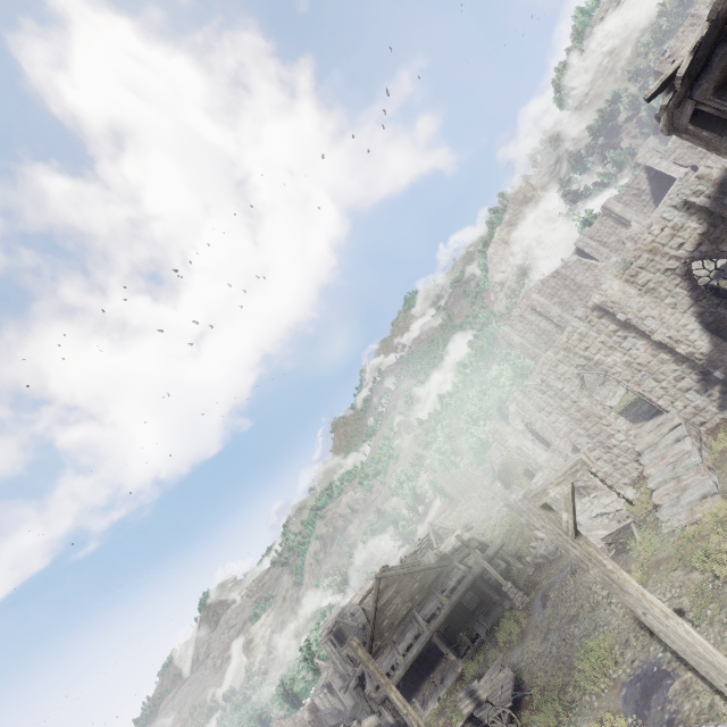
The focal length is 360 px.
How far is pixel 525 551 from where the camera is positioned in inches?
1025

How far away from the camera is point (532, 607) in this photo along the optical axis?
19219 millimetres

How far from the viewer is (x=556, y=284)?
36719 mm

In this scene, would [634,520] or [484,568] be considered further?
[484,568]

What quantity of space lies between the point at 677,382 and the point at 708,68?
12.9 meters

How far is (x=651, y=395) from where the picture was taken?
17.5m

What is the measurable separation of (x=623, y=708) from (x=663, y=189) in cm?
4364

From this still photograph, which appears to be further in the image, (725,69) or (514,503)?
(725,69)

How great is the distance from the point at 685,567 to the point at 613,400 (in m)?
17.7

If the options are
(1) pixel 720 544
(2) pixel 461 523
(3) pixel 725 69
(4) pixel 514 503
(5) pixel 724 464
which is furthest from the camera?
(2) pixel 461 523

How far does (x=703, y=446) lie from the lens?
615 inches

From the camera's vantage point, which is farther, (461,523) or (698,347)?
(461,523)

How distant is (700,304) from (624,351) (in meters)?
3.36

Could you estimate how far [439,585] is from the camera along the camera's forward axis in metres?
24.5

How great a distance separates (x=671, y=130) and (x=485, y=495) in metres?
67.2

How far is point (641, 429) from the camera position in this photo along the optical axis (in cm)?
1867

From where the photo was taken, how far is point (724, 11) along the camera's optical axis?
7.10 m

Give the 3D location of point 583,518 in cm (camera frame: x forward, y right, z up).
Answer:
(2017, 1220, -860)

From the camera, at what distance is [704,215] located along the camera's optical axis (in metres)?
14.2

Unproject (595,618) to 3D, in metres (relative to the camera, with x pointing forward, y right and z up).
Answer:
(14.02, 8.96, -9.83)

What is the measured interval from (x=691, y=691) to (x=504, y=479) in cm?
2847

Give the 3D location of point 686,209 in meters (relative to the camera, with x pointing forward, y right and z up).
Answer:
(14.50, 12.89, 6.14)

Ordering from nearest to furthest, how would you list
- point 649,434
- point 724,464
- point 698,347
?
point 724,464 < point 698,347 < point 649,434
